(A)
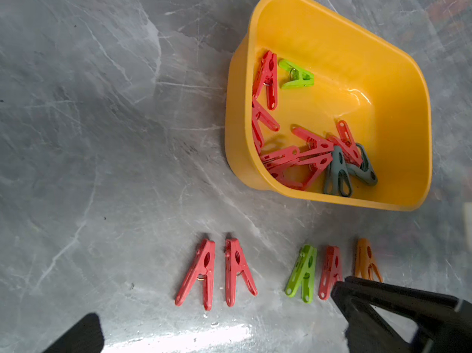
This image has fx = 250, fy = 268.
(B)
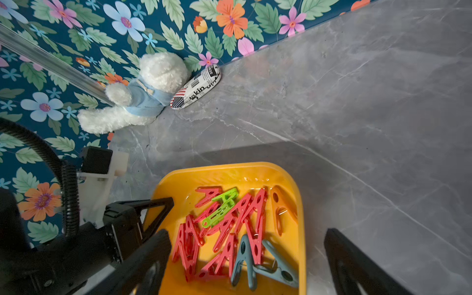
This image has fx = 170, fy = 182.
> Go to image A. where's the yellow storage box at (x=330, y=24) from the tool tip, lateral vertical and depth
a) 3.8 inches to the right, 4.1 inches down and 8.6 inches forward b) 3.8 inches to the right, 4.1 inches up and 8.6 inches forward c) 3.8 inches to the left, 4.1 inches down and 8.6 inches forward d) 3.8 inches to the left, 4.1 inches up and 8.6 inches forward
b)
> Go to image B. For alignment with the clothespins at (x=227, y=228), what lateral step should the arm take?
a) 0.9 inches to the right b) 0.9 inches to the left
b)
